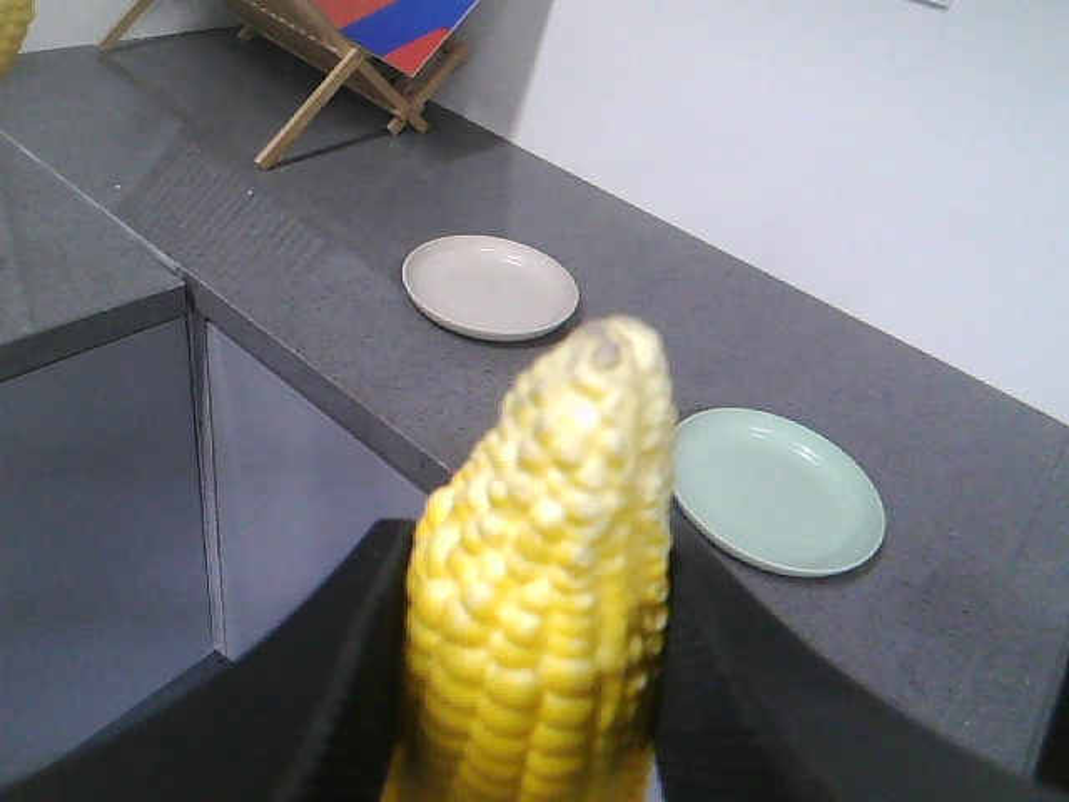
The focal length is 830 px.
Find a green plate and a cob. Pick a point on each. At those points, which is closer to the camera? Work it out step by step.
Green plate: pixel (770, 492), depth ≈ 76.8 cm
Cob: pixel (537, 617), depth ≈ 9.6 cm
Comparison: 9.6 < 76.8
Closer: cob
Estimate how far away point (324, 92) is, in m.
1.09
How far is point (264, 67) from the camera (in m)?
1.36
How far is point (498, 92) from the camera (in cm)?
130.2
